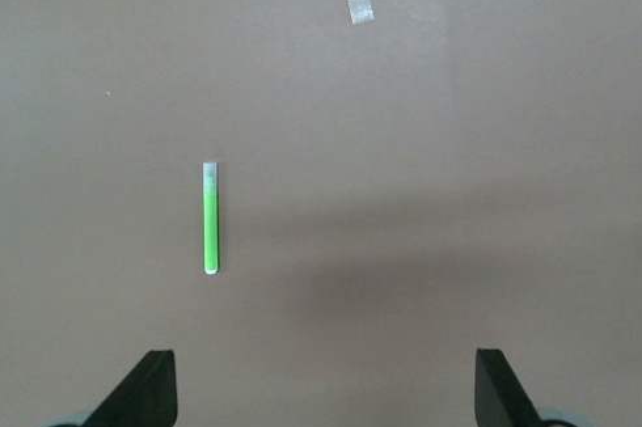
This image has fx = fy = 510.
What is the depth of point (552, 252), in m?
0.578
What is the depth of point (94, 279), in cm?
61.5
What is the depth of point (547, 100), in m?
0.554
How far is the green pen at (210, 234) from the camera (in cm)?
61.1
